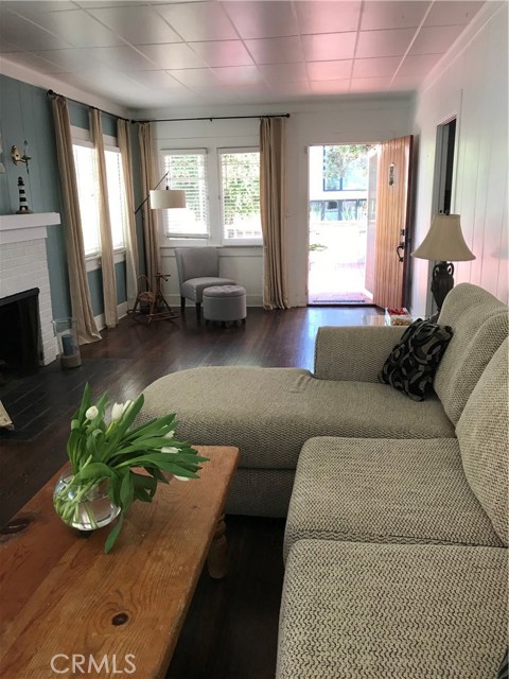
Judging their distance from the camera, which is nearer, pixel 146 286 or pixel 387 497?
pixel 387 497

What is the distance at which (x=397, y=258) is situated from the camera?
6227 mm

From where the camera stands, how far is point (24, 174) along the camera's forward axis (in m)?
4.59

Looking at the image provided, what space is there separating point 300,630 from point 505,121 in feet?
9.47

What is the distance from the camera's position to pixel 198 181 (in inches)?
278

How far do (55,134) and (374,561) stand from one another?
4.91m

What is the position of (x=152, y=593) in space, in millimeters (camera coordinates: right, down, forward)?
(-242, 601, 1254)

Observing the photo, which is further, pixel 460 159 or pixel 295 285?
pixel 295 285

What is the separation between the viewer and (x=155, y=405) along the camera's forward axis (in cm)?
240

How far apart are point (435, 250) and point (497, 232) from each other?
355 mm

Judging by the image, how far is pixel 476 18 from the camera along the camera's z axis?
3424 millimetres

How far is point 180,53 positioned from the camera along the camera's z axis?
415 centimetres

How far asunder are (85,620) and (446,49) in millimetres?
4550

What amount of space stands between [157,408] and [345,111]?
5.42 meters

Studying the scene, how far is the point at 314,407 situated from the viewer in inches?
91.6

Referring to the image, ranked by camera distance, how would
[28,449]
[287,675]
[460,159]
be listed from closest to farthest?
[287,675] < [28,449] < [460,159]

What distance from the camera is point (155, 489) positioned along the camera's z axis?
4.99ft

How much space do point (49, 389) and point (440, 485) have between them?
323cm

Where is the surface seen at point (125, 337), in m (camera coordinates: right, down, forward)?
(-1.39, -0.02, 5.72)

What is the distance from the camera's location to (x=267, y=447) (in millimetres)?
2197

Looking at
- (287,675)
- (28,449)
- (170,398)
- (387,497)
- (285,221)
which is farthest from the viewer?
(285,221)

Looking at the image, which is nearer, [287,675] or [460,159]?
[287,675]

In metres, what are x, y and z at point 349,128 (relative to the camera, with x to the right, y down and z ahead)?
(1.18, -2.61, 6.57)
